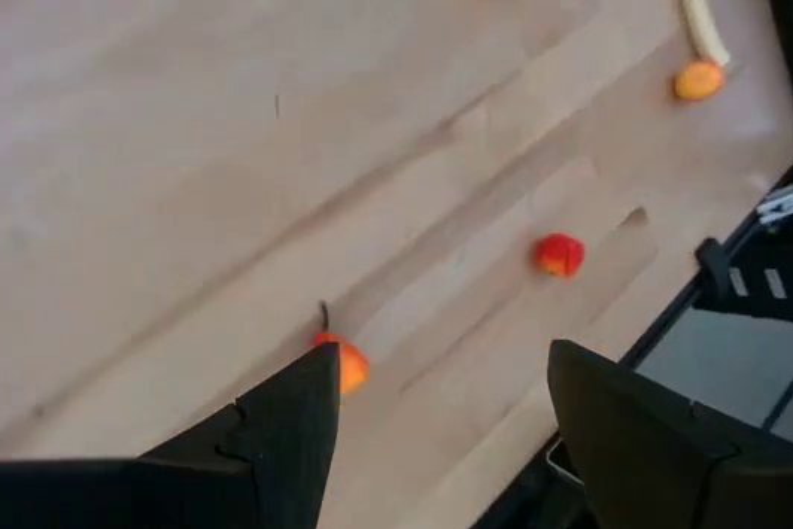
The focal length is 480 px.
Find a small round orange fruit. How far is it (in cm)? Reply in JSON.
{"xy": [699, 81], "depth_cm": 37.3}
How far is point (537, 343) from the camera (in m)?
0.341
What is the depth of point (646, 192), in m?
0.387
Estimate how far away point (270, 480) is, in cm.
6.5
